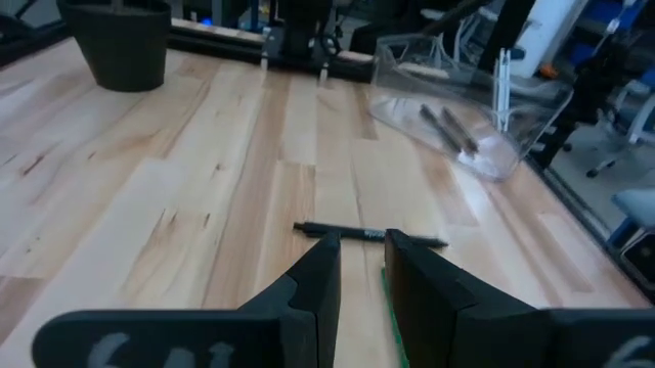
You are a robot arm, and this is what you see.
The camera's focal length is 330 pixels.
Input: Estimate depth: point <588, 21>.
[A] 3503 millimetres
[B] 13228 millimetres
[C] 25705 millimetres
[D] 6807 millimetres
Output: [A]
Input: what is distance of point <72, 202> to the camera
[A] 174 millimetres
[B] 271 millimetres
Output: [B]
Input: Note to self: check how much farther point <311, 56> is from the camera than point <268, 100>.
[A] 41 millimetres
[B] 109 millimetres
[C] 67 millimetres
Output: [B]
